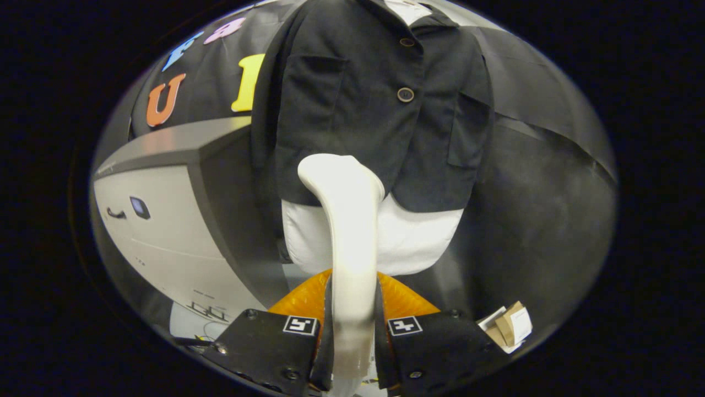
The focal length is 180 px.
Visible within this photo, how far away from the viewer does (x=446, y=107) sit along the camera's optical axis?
0.194 m

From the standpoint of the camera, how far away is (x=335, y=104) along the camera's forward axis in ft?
0.580

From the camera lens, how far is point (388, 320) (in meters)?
0.066

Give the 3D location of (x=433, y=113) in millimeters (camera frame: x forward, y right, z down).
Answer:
(197, 103, -140)

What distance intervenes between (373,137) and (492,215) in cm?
49.7

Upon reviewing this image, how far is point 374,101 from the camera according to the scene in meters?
0.178

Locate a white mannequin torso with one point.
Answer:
(418, 237)

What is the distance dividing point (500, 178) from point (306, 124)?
1.851ft

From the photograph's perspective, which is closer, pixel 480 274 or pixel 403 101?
pixel 403 101

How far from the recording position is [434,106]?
7.54 inches

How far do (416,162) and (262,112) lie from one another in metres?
0.230

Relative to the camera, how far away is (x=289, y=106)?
0.170 meters

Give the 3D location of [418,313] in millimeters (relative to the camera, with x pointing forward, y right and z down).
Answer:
(75, 34, 70)

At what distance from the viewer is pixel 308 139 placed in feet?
0.625

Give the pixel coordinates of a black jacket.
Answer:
[380,105]

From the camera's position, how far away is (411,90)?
17.6 cm

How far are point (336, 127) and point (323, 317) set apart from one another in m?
0.208

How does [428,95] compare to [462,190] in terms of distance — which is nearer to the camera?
[428,95]

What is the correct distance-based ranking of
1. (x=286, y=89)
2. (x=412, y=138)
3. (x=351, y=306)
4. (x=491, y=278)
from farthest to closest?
(x=491, y=278) > (x=412, y=138) > (x=286, y=89) > (x=351, y=306)

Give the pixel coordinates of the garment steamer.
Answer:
(350, 237)
